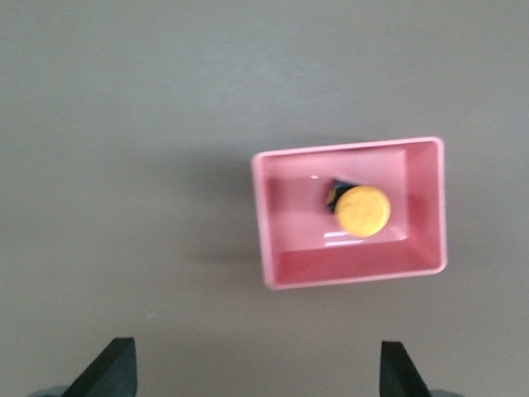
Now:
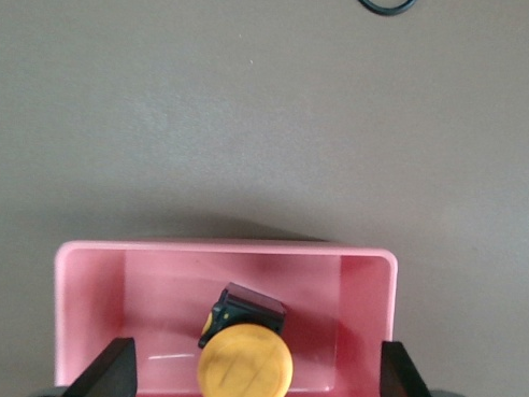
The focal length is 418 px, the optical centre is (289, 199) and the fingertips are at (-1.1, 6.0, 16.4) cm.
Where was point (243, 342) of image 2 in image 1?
[359, 194]
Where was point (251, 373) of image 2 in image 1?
[365, 211]
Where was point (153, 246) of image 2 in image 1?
[299, 150]
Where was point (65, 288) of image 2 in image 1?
[260, 179]
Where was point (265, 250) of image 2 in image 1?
[359, 145]
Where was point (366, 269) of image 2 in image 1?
[422, 152]
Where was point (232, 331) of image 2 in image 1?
[352, 190]
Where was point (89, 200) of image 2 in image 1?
[243, 135]
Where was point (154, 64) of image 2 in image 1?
[270, 41]
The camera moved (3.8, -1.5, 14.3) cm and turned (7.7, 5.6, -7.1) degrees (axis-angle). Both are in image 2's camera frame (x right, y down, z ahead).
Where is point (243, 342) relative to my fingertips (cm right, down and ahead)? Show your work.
Match in image 1: (359, 194)
Lens distortion: small
With the camera's turn undone = (359, 194) rotated by (-7.7, -5.6, 7.1) degrees = (315, 256)
Shift in y = 256 − 342 = -86 px
Pixels from centre = 256 − 199 = 57 px
Depth = (focal length × move down − pixels from centre × move ahead) / shift = (418 × (-1.5) − 57 × 14.3) / (-86) = (-627 − 815.1) / (-86) = -1442.1 / (-86) = 16.8 cm
Right of the camera = (x − centre x) × depth / focal length = (243 − 289) × 16.8 / 418 = -1.8 cm
Down from the camera = (y − centre y) × depth / focal length = (342 − 199) × 16.8 / 418 = 5.7 cm
Offset = (right, down, depth) − fingertips = (-1.8, 5.7, 16.8) − (-1.1, 6.0, 16.4) = (-0.7, -0.3, 0.4) cm
Is that point where the fingertips would close? yes
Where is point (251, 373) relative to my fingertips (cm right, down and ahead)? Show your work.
Match in image 1: (365, 211)
Lens distortion: small
With the camera's turn undone = (365, 211) rotated by (-7.7, -5.6, 7.1) degrees = (319, 274)
Shift in y = 274 − 373 = -99 px
Pixels from centre = 274 − 199 = 75 px
Depth = (focal length × move down − pixels from centre × move ahead) / shift = (418 × (-1.5) − 75 × 14.3) / (-99) = (-627 − 1072.5) / (-99) = -1699.5 / (-99) = 17.2 cm
Right of the camera = (x − centre x) × depth / focal length = (251 − 289) × 17.2 / 418 = -1.6 cm
Down from the camera = (y − centre y) × depth / focal length = (373 − 199) × 17.2 / 418 = 7.2 cm
Offset = (right, down, depth) − fingertips = (-1.6, 7.2, 17.2) − (-1.1, 6.0, 16.4) = (-0.5, 1.2, 0.8) cm
Is that point where the fingertips would close? maybe
